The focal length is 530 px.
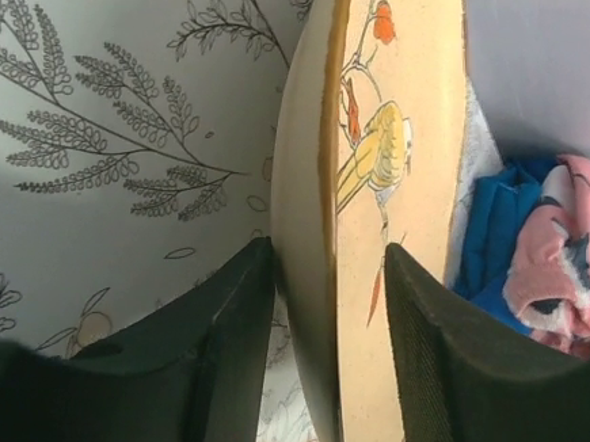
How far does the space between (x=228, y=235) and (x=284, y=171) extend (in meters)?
0.04

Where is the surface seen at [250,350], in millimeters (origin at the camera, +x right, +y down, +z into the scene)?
(-9, 27, 114)

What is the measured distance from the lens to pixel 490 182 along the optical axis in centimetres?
38.5

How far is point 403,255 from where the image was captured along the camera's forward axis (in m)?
0.13

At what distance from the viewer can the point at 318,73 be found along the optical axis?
0.12 metres

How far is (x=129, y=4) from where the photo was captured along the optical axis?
0.12 meters

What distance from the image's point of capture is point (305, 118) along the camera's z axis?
11.7 centimetres

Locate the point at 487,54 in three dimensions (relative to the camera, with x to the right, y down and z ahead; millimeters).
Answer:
(132, -114, 350)

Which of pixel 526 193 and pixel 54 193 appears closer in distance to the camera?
pixel 54 193

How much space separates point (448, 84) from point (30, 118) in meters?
0.18

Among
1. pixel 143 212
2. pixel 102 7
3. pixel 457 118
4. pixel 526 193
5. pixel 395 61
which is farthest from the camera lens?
pixel 526 193

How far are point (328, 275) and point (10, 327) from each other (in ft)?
0.22

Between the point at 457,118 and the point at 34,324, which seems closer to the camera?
the point at 34,324

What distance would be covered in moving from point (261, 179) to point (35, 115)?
2.94 inches

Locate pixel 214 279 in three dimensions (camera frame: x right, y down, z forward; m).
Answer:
(-0.016, 0.012, 0.112)

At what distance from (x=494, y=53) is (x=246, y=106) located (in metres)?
0.26

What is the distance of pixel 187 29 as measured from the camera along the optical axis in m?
0.13

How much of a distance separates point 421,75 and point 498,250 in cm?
20.2

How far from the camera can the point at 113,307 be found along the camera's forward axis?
132 millimetres

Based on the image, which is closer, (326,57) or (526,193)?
(326,57)

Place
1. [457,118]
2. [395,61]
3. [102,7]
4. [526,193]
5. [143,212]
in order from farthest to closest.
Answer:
1. [526,193]
2. [457,118]
3. [395,61]
4. [143,212]
5. [102,7]

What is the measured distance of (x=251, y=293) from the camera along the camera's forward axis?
0.381ft

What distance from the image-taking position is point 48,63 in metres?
0.11
